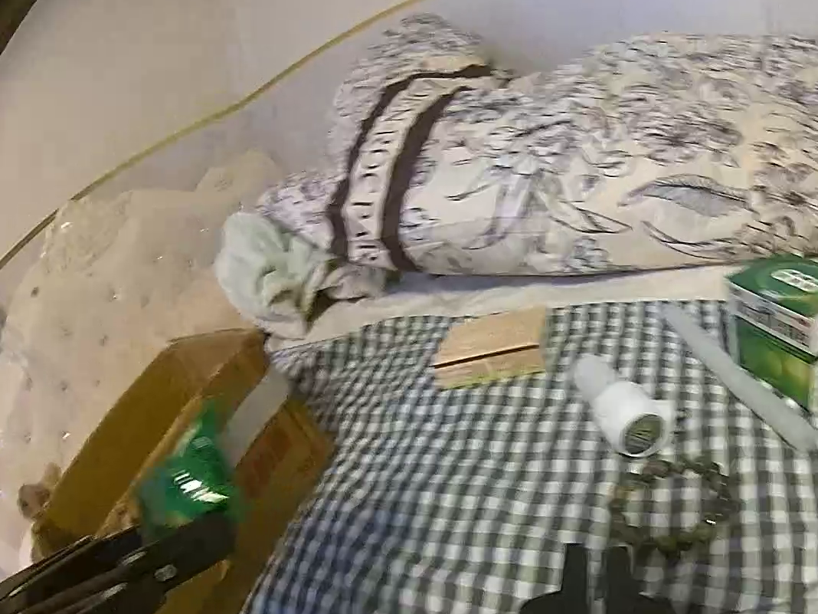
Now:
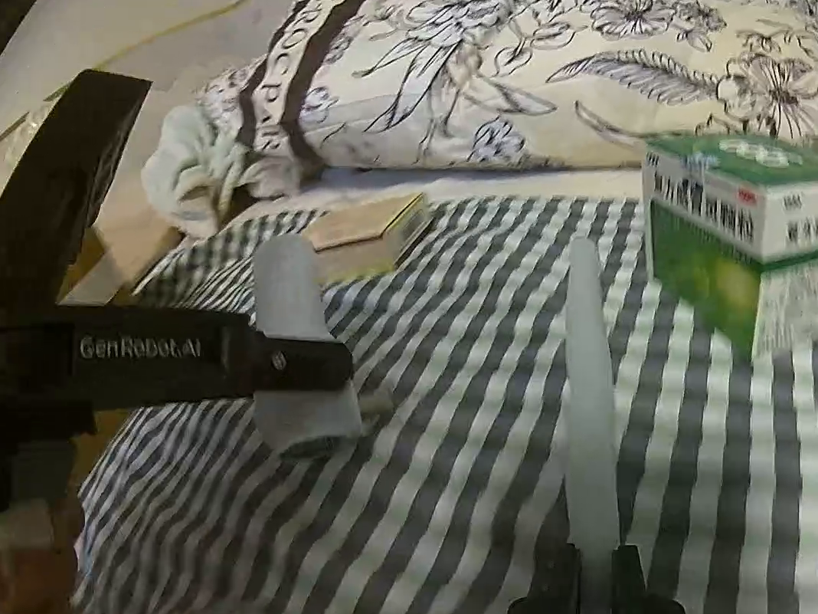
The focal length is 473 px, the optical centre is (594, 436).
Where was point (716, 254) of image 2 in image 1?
[784, 352]
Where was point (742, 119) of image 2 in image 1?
[768, 223]
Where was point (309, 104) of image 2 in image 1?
[408, 223]
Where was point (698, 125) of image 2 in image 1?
[738, 231]
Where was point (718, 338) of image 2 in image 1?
[787, 398]
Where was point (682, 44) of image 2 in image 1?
[714, 163]
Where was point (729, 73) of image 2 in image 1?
[754, 186]
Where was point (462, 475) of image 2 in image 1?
[665, 501]
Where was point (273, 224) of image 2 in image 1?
[390, 329]
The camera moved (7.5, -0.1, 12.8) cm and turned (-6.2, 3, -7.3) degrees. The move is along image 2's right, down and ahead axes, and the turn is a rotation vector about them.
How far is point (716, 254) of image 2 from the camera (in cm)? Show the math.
In image 1: (784, 352)
Lens distortion: too large to triangulate
Estimated depth ≈ 18.0 cm
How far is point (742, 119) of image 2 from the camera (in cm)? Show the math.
In image 1: (768, 223)
Lens distortion: too large to triangulate
Estimated depth ≈ 29.5 cm
